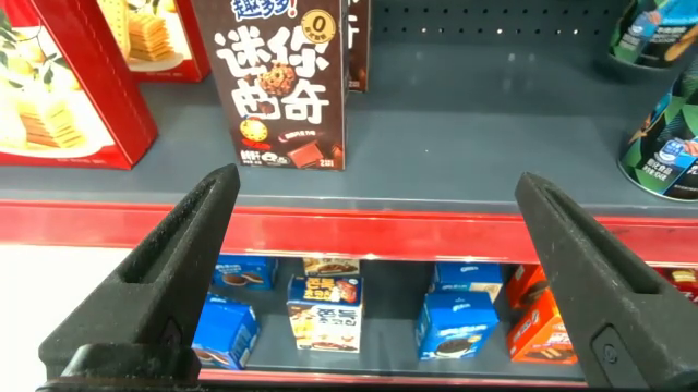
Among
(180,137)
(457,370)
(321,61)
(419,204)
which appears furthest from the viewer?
(457,370)

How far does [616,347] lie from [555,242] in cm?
3.1

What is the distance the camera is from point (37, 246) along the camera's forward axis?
30.1 cm

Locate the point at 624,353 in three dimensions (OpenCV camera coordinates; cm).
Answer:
(5.6, 3.1, 7.2)

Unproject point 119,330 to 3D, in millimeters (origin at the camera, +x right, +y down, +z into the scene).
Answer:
(-42, 24, 65)

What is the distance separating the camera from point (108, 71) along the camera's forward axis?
274 mm

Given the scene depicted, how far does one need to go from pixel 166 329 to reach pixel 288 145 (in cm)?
22.8

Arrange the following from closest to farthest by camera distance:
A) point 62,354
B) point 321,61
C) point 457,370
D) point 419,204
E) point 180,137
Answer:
point 62,354, point 321,61, point 419,204, point 180,137, point 457,370

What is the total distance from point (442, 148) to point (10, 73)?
332mm

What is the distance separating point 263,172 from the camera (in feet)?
1.00

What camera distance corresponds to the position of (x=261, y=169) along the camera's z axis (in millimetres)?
308

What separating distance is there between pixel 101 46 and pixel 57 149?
0.10 meters

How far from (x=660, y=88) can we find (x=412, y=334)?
19.74 inches

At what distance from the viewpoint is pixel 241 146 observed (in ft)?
0.97

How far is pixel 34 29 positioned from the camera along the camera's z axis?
220mm

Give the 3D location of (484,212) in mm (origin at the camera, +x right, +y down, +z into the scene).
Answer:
(107, 9, 281)

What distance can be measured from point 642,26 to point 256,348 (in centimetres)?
68.4

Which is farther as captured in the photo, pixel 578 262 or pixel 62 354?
pixel 578 262

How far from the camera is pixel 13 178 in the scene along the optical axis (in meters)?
0.30

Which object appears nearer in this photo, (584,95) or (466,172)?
(466,172)

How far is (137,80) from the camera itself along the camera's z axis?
1.332ft

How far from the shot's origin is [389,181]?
11.70 inches

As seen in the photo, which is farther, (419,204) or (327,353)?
(327,353)
